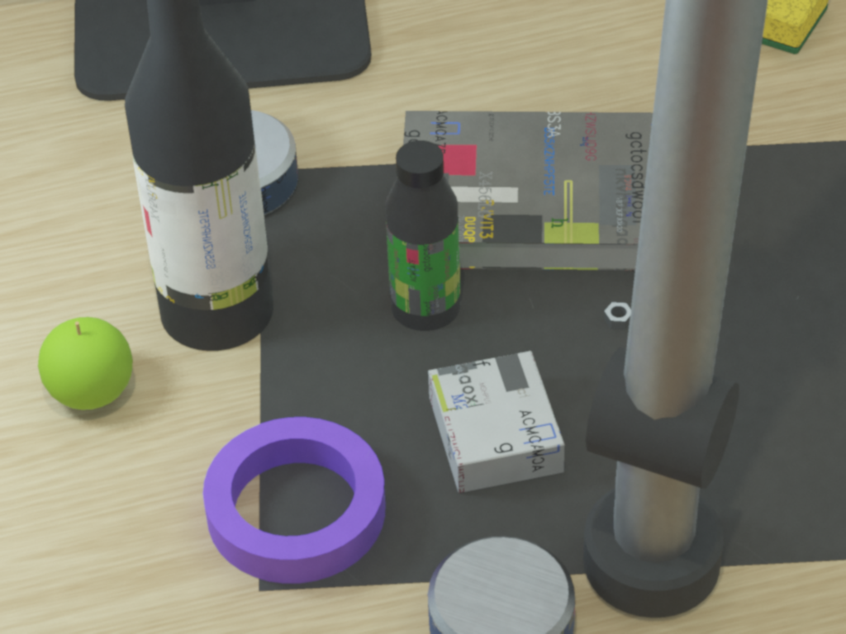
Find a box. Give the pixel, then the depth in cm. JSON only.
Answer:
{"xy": [496, 422], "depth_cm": 137.9}

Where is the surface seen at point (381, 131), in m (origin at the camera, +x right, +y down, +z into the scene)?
(-0.030, -0.133, 1.604)

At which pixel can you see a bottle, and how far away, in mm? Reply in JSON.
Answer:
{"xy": [423, 239], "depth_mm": 1408}

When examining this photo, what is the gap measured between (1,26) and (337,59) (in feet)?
0.868

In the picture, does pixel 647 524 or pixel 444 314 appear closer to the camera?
pixel 647 524

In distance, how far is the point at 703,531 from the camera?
4.294ft

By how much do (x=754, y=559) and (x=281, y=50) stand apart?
0.556m

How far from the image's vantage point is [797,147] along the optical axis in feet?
5.183

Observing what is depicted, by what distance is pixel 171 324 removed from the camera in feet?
4.791

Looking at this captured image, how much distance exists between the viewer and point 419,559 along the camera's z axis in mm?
1344

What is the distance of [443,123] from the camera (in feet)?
5.148

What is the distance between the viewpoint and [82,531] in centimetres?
136.7

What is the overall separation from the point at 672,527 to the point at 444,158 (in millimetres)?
378

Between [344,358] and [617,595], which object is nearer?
[617,595]

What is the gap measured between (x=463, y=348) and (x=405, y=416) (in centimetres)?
6.9

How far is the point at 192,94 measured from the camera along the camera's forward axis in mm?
1316

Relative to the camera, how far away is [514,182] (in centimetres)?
152.6

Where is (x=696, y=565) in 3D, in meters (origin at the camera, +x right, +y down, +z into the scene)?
(0.158, 0.144, 1.292)

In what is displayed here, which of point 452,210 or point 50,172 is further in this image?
point 50,172
